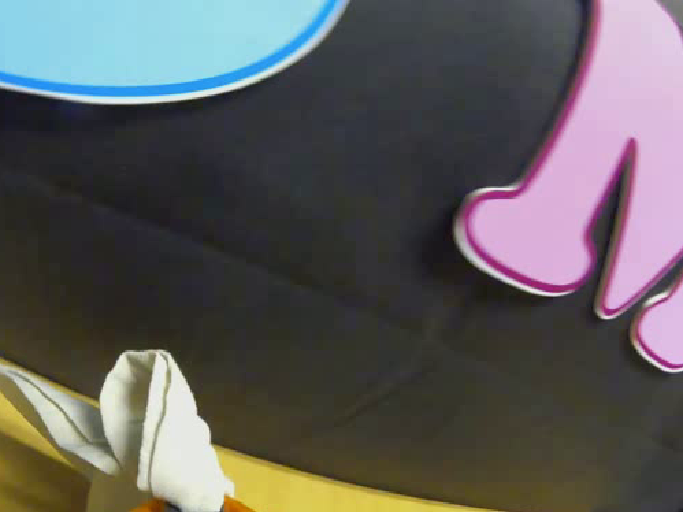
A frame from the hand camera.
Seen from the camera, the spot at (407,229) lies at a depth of twenty-six centimetres.
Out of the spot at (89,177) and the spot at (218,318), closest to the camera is the spot at (89,177).
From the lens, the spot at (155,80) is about twenty centimetres away.
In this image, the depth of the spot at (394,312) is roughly twenty-nine centimetres.
